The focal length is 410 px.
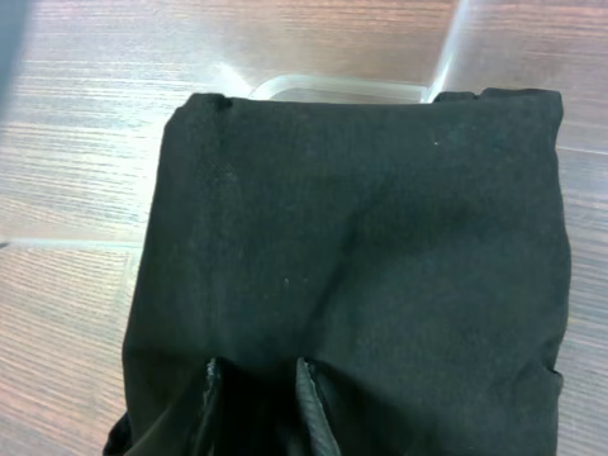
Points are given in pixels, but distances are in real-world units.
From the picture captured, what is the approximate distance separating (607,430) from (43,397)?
21.8cm

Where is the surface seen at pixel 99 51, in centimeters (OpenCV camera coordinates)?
(-10.3, -8.9, 19.7)

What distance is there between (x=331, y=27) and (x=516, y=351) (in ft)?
0.454

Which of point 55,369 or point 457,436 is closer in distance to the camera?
point 457,436

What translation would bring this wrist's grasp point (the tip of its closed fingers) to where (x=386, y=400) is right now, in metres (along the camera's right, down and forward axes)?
(0.029, 0.010, 0.014)

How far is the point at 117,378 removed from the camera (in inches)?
6.79

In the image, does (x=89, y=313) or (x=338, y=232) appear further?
(x=89, y=313)

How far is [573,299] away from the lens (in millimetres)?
141

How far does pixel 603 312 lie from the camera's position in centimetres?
13.9

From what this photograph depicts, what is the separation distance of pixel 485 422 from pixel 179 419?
0.280 feet

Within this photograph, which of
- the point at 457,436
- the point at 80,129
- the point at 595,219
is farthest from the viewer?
the point at 80,129

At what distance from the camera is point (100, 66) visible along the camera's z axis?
196 millimetres

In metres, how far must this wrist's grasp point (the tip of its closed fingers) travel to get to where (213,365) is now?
0.016

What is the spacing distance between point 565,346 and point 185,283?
122 mm

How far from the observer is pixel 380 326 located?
0.111 m

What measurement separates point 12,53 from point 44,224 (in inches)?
3.97

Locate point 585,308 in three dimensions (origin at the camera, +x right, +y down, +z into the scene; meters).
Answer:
(0.091, 0.026, 0.140)

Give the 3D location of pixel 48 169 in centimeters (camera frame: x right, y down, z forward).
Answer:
(-12.8, -2.9, 19.5)

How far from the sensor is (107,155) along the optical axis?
0.188m

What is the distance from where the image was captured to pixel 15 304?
0.618 ft

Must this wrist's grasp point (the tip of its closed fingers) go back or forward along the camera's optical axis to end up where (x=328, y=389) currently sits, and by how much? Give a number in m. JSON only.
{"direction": "back", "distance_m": 0.019}

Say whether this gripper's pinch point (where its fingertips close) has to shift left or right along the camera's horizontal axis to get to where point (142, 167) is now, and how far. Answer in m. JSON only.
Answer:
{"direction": "left", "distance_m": 0.066}

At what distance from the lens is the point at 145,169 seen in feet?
0.600

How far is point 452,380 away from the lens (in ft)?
0.363

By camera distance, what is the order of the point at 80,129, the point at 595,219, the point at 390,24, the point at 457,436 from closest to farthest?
1. the point at 457,436
2. the point at 595,219
3. the point at 390,24
4. the point at 80,129

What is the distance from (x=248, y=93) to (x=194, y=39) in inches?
1.59
